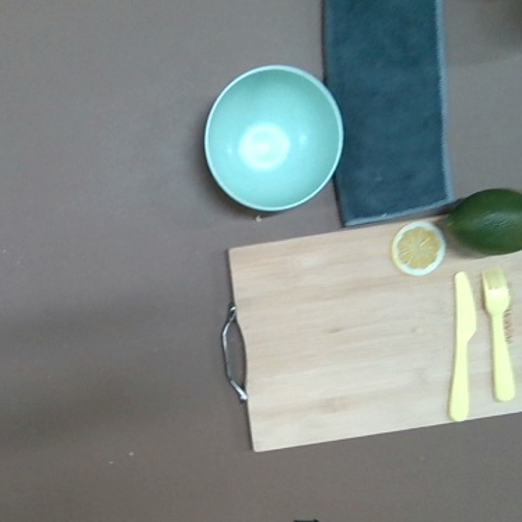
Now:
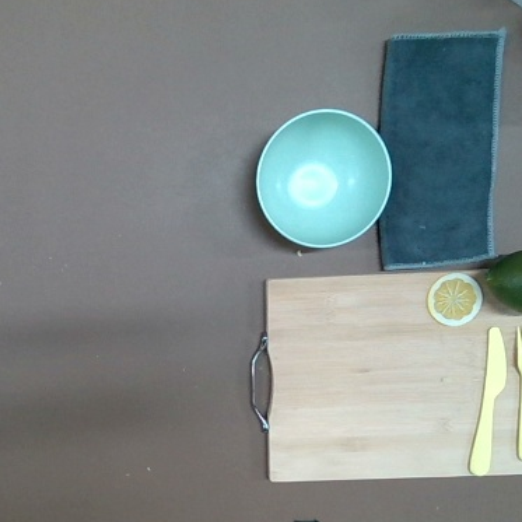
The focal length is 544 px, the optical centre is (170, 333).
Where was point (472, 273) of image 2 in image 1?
[432, 220]
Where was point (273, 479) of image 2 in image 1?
[257, 449]
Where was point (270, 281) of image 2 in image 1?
[232, 250]
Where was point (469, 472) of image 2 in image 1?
[449, 419]
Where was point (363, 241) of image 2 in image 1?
[320, 199]
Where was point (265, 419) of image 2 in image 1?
[242, 390]
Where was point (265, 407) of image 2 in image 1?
[241, 378]
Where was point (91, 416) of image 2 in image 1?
[67, 408]
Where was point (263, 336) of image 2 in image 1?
[231, 307]
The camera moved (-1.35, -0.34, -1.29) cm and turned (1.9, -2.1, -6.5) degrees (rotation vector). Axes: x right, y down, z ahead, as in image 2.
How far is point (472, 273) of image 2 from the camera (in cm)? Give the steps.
Match in image 1: (432, 220)
Lens distortion: small
Corrected for the turn = (432, 220) rotated by (-1.9, 2.1, 6.5) degrees = (466, 269)
Shift in x = 466 - 472 = -6 px, too small to triangulate
Estimated depth ~ 58.5 cm
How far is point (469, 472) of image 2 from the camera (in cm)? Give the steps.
Match in image 1: (449, 419)
Lens distortion: small
Corrected for the turn = (449, 419) rotated by (-1.9, 2.1, 6.5) degrees = (464, 473)
Shift in x = 464 - 469 = -5 px, too small to triangulate
Estimated depth ~ 62.2 cm
